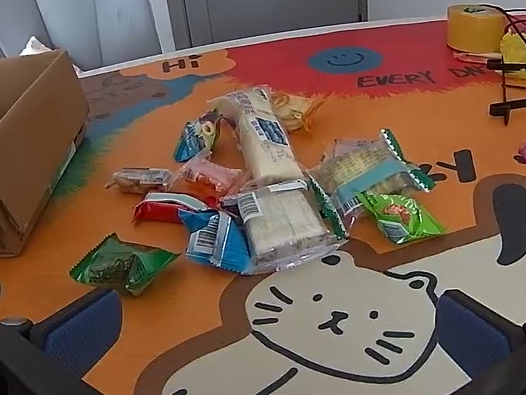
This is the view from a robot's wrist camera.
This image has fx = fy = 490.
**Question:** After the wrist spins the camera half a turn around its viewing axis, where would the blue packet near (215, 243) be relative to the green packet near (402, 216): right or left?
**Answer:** right

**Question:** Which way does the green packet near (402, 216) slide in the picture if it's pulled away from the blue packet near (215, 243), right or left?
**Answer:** right

